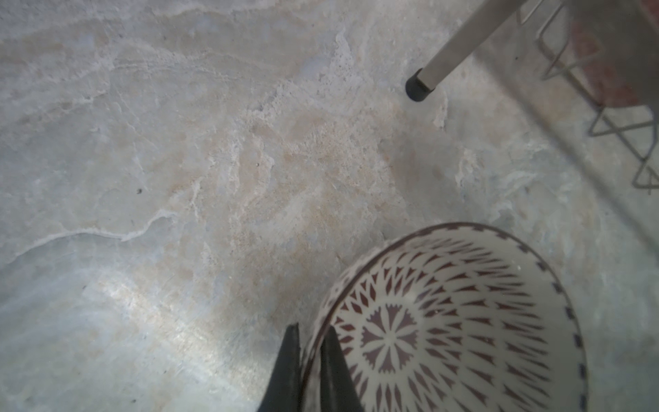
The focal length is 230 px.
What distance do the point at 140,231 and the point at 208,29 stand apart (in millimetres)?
111

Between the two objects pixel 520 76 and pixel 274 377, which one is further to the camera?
pixel 520 76

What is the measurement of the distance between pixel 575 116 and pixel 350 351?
0.759 ft

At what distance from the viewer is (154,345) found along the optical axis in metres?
0.115

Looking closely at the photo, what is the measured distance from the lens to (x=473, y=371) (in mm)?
116

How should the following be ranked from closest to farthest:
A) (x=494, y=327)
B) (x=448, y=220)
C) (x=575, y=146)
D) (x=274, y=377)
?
(x=274, y=377), (x=494, y=327), (x=448, y=220), (x=575, y=146)

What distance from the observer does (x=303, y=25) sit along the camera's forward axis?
142 mm

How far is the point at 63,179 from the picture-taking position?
11.4 centimetres

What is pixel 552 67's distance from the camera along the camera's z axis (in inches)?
6.85

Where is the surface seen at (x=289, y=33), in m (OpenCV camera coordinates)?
(-0.013, -0.098, 0.140)

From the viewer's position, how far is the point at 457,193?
0.498 ft

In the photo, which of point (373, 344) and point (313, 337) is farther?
point (373, 344)

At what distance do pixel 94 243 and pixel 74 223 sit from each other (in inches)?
0.52

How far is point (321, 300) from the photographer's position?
0.131 metres

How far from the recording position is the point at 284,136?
0.135 m

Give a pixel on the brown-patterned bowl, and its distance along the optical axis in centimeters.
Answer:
[446,321], 12.4 centimeters

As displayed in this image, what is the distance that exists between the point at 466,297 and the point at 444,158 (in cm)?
8.2

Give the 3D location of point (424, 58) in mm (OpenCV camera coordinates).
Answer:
(76, -93, 155)
